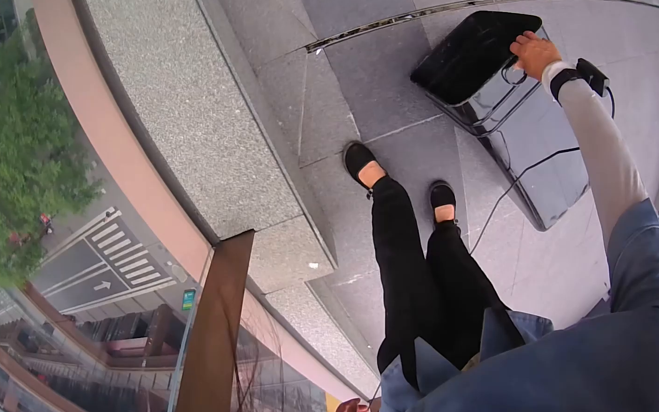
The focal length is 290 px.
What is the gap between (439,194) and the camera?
900mm

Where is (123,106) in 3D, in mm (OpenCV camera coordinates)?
(-470, -225, 498)

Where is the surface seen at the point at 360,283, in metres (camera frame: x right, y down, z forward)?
(0.124, 0.314, 1.126)

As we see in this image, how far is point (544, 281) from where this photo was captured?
4.631 feet

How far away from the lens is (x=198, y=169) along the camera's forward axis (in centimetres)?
61.4

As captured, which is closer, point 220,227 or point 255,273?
point 220,227

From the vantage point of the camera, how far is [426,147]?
82.6 cm

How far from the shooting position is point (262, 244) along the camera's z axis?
0.750 m

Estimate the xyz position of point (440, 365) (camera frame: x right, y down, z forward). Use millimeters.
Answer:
(178, 256, 384)

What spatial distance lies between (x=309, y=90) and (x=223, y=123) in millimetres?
277

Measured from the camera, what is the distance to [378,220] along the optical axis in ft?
2.384

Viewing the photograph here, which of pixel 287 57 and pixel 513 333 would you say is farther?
pixel 287 57

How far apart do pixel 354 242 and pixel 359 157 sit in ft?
1.120

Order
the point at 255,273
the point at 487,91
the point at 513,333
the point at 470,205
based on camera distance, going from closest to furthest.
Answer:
1. the point at 513,333
2. the point at 487,91
3. the point at 255,273
4. the point at 470,205

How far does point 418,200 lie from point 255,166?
54.7 cm

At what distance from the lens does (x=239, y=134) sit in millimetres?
586

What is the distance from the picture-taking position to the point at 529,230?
1.076 meters

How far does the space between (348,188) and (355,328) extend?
748 millimetres

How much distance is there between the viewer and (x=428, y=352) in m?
0.404

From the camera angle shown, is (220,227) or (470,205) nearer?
(220,227)

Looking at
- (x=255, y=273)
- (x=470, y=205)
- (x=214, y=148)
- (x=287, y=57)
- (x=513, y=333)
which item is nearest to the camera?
(x=513, y=333)

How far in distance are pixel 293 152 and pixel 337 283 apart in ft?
1.867

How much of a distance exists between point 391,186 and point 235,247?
45.0cm
